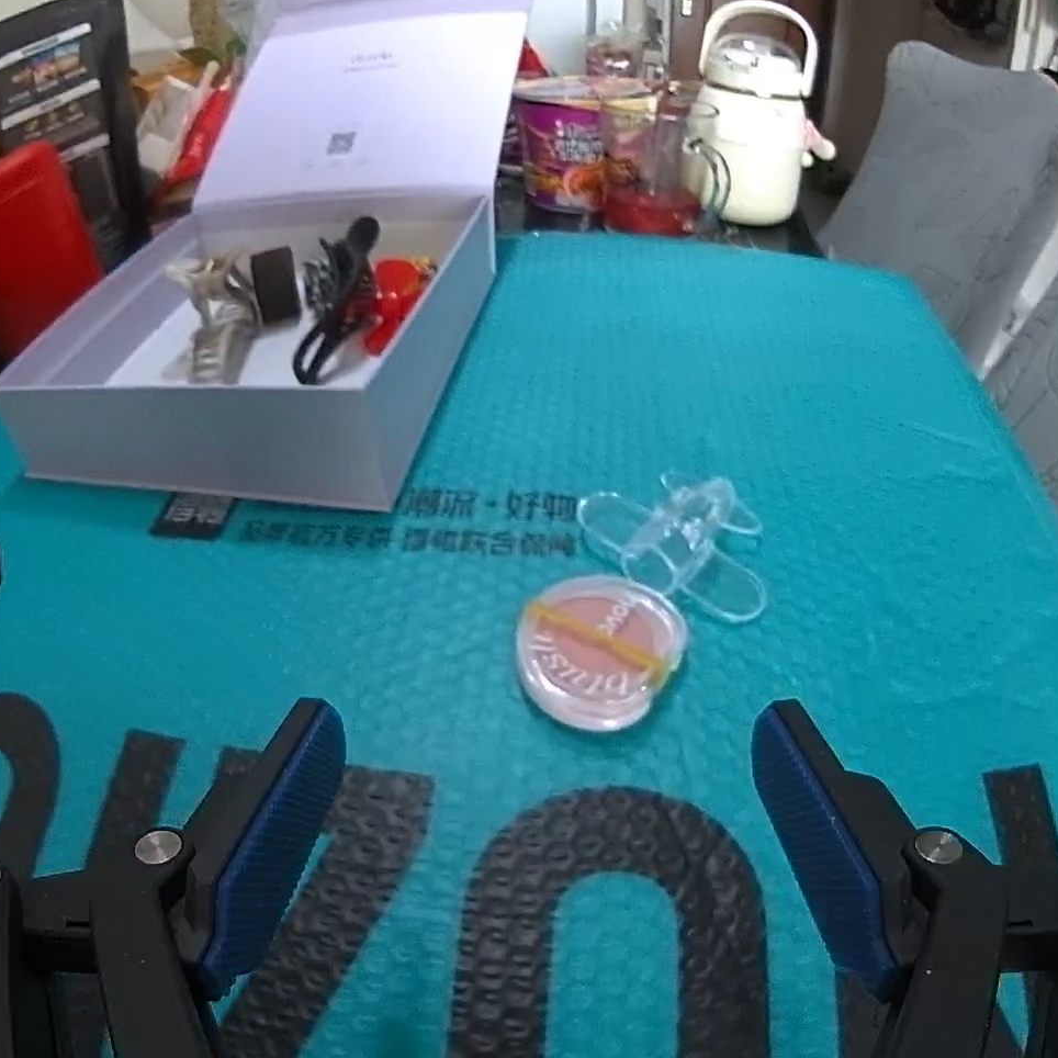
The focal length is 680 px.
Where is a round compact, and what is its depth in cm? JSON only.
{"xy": [605, 663], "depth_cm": 20.2}
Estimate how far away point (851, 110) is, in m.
2.774
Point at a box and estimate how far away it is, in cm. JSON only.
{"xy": [213, 435], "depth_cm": 25.0}
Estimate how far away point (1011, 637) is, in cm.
21.1
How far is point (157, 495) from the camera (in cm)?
27.4
